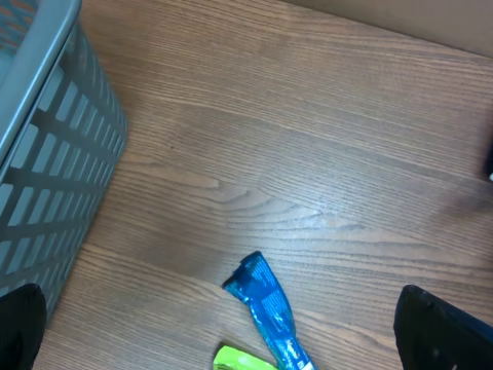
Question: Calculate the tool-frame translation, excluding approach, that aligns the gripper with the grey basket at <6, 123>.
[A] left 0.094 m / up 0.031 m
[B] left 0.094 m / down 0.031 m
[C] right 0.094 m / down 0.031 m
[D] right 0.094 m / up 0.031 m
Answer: A

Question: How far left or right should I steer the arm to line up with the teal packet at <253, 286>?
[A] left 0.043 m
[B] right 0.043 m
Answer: B

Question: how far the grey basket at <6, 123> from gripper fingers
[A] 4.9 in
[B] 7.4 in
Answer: A

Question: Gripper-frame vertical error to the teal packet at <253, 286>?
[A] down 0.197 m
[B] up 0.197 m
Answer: A

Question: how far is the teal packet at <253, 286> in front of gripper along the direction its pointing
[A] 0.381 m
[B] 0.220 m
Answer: B

